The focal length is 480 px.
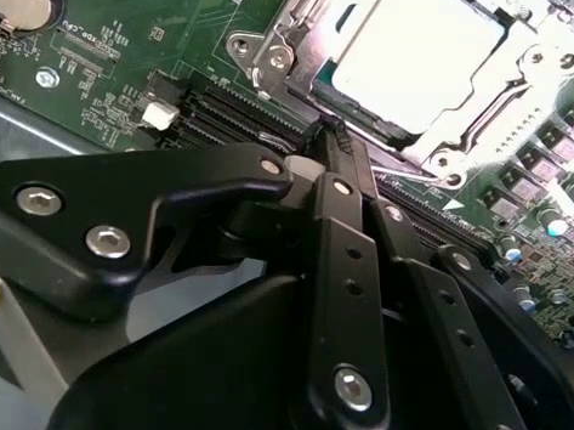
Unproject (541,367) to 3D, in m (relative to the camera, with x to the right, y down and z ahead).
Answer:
(0.050, 0.030, 0.094)

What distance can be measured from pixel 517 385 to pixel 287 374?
0.053m

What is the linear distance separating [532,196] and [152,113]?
0.142 meters

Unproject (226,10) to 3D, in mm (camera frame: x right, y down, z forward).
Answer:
(-20, -66, 152)

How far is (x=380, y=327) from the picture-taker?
0.255 ft

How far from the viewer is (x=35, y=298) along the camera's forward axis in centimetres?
7.2

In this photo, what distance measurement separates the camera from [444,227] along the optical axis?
193mm

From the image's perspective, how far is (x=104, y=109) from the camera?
0.176 metres

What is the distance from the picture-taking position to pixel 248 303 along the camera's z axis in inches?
3.18

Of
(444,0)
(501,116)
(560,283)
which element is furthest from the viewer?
(560,283)

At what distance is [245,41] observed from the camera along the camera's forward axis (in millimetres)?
158

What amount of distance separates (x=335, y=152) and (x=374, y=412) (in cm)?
8.9

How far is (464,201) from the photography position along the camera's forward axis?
19.1 cm

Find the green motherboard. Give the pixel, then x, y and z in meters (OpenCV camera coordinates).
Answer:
[131, 7], at (-0.051, -0.067, 0.154)

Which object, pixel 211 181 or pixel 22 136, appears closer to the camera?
pixel 211 181

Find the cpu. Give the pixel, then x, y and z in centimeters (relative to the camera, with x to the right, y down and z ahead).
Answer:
[418, 51], at (4.2, -5.2, 14.9)

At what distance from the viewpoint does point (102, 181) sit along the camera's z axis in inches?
3.31

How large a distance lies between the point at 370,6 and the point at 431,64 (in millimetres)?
28

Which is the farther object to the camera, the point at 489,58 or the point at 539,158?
the point at 539,158
